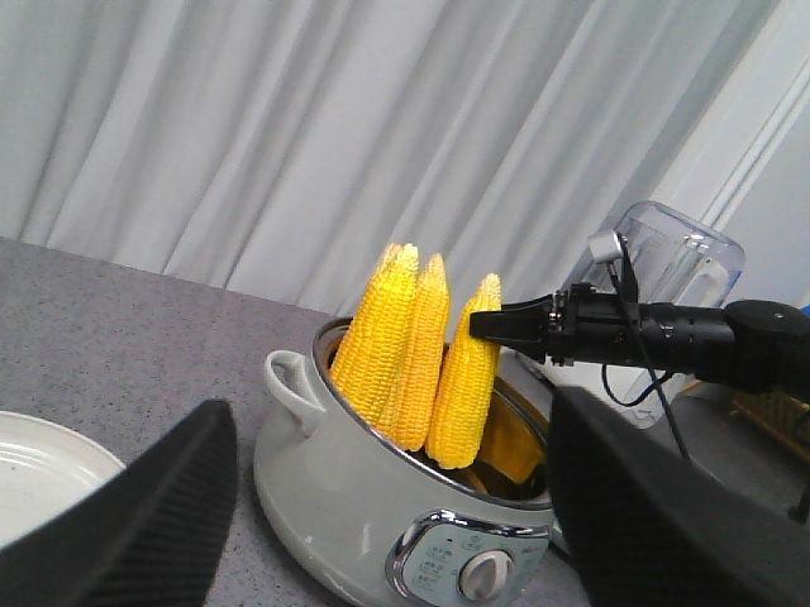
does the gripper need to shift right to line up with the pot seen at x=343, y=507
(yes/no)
no

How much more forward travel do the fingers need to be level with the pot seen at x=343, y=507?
About 0.236 meters, forward only.

